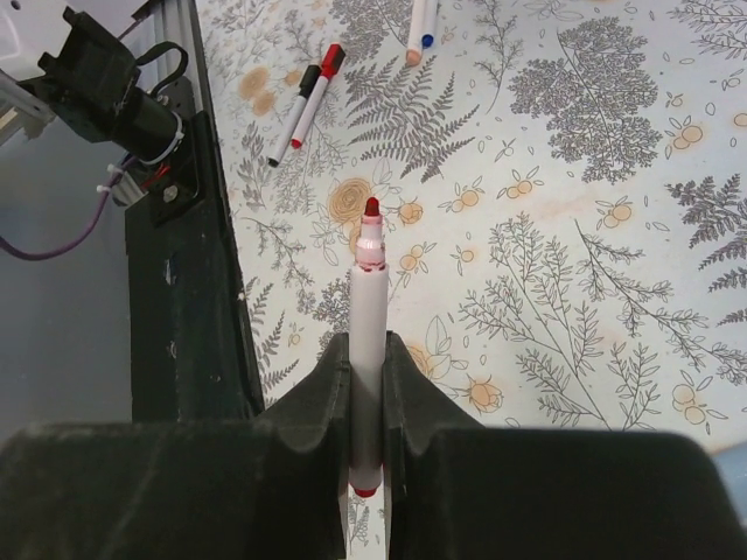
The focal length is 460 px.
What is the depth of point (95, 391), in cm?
43.4
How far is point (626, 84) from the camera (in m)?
0.290
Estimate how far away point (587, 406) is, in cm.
24.0
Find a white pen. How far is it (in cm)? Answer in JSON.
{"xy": [369, 273], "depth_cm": 10.7}
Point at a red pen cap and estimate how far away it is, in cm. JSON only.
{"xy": [335, 55], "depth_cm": 41.5}
